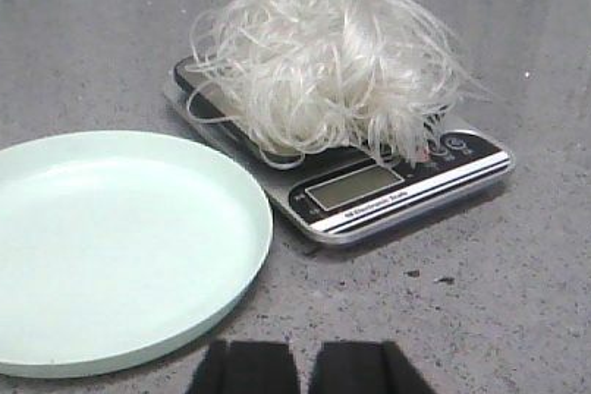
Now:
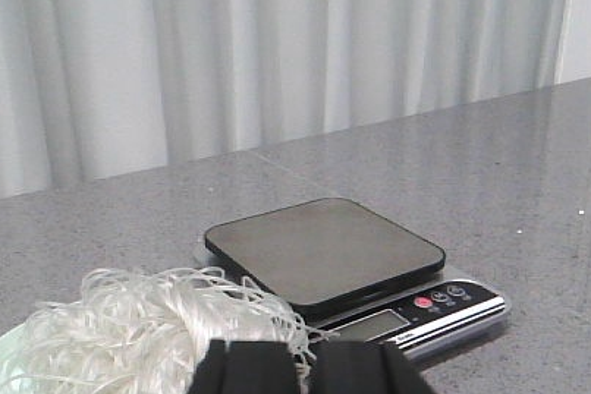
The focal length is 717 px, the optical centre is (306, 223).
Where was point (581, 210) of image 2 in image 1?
out of view
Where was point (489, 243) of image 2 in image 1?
[492, 87]
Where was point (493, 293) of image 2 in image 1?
[497, 147]
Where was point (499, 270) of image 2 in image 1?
[502, 118]
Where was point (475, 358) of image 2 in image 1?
[472, 219]
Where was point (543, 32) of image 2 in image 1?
out of view
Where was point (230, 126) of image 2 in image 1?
out of view
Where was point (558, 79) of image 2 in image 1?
out of view
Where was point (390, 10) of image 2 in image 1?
out of view
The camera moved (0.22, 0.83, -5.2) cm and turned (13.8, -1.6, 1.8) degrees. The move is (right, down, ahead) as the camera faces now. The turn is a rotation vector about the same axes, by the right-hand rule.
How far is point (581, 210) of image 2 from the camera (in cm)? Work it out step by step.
Match in image 1: out of view, so can't triangulate
Depth ≈ 67.1 cm
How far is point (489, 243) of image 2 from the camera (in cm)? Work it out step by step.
Match in image 1: (492, 87)
Lens distortion: small
With the camera's turn undone = (492, 87) rotated by (-13.8, 1.6, -1.8) degrees = (509, 255)
Shift in x = 509 − 489 = 20 px
Pixels from centre = 509 − 306 = 203 px
Depth = (focal length × move right − pixels from centre × move ahead) ÷ shift = (717 × 0.22 − 203 × (-5.2)) ÷ 20 = (157.74 − (-1055.6)) ÷ 20 = 1213.34 ÷ 20 = 60.7 cm
